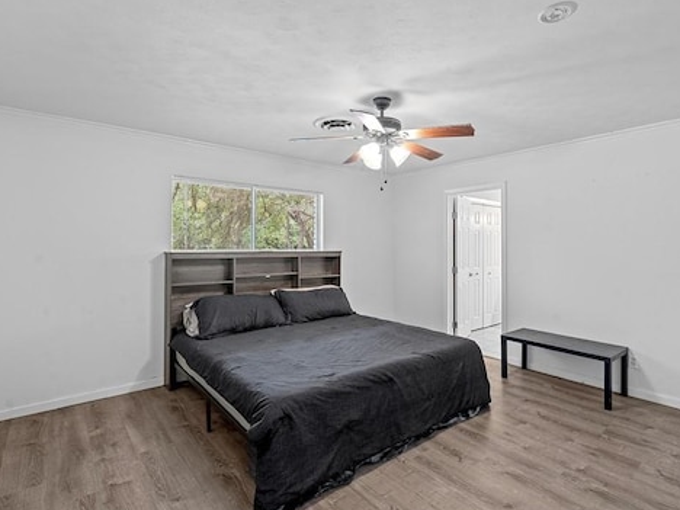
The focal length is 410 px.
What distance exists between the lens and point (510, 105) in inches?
120

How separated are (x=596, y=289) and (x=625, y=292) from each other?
0.26 m

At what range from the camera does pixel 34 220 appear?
3.53 meters

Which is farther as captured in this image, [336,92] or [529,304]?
[529,304]

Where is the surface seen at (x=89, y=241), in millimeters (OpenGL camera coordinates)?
(-2193, 121, -3784)

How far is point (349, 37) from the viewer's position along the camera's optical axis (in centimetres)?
208

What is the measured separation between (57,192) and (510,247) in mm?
4508

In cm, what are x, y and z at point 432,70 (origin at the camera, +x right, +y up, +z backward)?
(57, 112, -246)

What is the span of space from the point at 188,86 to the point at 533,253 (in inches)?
148

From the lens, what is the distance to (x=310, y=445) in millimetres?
2372

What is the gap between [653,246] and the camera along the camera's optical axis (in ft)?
11.5

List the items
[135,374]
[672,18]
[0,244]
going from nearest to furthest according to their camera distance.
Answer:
1. [672,18]
2. [0,244]
3. [135,374]

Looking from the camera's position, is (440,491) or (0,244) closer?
(440,491)

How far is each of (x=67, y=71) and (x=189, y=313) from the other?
2.17 meters

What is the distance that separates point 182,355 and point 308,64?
104 inches

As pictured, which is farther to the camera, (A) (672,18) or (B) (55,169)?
(B) (55,169)

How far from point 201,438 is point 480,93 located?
125 inches

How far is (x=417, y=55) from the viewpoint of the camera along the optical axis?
2.26 metres

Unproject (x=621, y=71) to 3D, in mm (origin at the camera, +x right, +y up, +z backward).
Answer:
(1738, 1131, -2429)

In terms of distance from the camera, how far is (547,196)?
14.2ft

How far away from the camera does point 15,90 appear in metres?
2.99

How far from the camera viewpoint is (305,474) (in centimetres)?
234

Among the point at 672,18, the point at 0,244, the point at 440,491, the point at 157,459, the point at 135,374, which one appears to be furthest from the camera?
the point at 135,374
